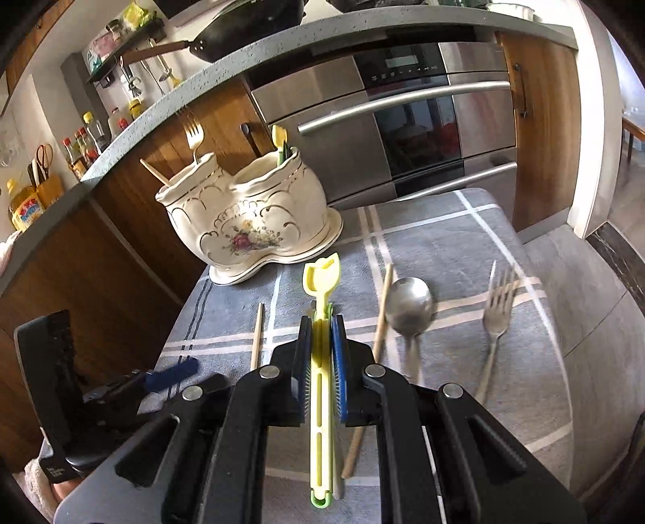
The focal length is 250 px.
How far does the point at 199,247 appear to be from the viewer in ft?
0.805

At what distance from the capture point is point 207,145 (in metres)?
0.409

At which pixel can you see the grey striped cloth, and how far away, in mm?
(444, 242), 230 mm

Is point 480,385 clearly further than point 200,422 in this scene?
Yes

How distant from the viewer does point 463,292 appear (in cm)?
18.4

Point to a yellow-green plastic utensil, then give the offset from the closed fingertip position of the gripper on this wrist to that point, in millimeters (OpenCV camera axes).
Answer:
[320, 278], offset (-1, -28, 24)

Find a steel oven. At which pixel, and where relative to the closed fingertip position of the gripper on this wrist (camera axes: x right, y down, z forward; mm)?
(403, 121), offset (169, -325, 292)

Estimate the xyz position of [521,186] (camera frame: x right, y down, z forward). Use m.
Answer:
(0.594, -0.230, 0.524)

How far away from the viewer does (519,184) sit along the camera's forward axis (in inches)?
20.42

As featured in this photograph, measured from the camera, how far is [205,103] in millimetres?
355

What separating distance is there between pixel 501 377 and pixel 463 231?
0.512 ft

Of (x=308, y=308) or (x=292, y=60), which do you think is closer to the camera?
(x=308, y=308)

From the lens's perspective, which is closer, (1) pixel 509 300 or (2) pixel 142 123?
(1) pixel 509 300

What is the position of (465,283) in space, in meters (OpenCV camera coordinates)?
(0.126, 0.017, 0.189)

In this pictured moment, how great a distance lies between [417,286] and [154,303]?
65.5cm

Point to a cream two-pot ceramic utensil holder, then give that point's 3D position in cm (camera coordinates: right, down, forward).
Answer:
(249, 218), at (-6.8, -4.5, 23.5)

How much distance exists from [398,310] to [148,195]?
553 millimetres

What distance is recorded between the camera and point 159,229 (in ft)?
1.667

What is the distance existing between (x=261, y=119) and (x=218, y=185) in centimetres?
25.4

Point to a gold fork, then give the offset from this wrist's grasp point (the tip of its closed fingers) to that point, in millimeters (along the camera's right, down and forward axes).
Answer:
(193, 137), offset (-157, -193, 121)

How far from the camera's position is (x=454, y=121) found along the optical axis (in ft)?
1.370

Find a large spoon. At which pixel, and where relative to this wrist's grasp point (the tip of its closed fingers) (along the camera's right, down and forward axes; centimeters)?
[409,306], offset (7.1, -0.3, 5.7)

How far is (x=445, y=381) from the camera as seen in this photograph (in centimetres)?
14.2
